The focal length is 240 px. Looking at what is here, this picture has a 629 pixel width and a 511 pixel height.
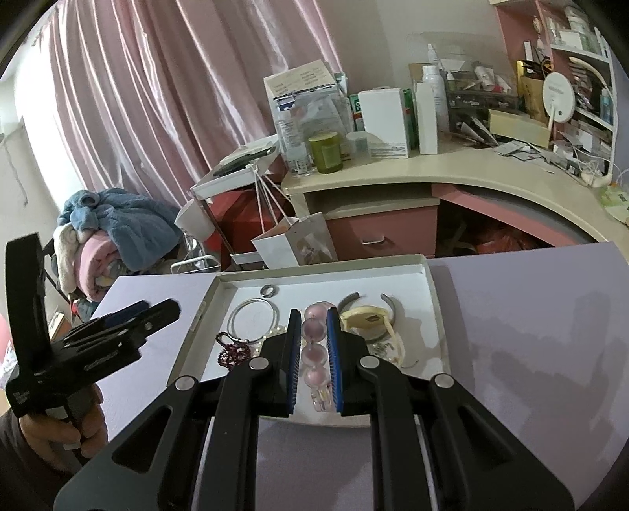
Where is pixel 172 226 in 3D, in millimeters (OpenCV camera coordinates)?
(-704, -147, 1058)

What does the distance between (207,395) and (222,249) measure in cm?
73.7

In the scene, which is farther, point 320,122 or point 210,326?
point 320,122

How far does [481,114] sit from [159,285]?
3.384ft

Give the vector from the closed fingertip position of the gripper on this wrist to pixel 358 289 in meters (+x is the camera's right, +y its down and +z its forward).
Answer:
(0.053, 0.005, 0.162)

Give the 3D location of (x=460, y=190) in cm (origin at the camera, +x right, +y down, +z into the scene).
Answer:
(35.2, -15.6, 49.3)

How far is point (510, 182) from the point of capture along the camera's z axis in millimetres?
390

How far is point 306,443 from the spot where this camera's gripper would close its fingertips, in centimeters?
14.2

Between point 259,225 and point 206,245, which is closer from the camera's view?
point 259,225

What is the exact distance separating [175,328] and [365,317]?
0.960 ft

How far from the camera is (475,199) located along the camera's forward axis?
18.41 inches

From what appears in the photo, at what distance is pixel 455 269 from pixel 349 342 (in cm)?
24.4

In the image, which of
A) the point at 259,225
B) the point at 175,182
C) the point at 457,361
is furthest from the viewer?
the point at 175,182

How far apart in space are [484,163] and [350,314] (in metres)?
0.55

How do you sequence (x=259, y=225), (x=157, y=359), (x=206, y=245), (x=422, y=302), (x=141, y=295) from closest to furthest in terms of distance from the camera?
(x=422, y=302), (x=157, y=359), (x=141, y=295), (x=259, y=225), (x=206, y=245)

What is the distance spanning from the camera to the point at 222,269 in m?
0.81

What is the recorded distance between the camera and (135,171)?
3.208 ft

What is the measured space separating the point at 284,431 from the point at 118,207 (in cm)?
117.3

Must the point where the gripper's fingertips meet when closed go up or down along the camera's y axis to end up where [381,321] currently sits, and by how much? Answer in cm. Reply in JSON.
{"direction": "down", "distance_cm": 2.8}

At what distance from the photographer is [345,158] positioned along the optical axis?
621 mm

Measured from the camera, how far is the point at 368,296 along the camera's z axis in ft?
0.92

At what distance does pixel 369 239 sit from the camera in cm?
68.2

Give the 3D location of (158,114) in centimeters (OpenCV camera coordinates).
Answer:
(-65.7, -59.3, 73.7)

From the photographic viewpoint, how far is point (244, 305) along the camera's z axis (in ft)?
1.06

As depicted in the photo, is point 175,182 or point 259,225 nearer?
point 259,225

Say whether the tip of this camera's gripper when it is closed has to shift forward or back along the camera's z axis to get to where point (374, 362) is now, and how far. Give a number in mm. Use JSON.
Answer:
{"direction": "back", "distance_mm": 53}

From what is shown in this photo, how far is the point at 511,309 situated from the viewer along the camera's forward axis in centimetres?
20.1
